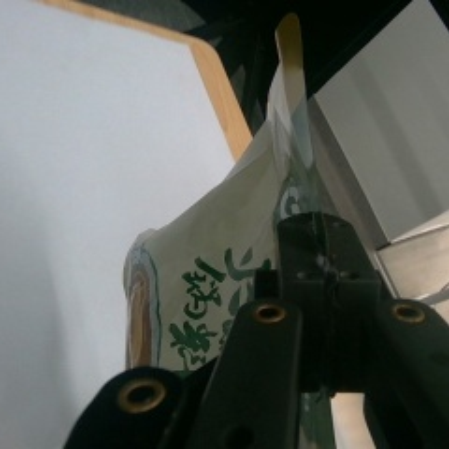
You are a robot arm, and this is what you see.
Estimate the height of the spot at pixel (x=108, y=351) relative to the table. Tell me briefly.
Its height is 0.000m.
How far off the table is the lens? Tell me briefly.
The camera is at 0.281m.
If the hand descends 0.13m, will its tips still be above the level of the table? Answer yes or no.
Yes.
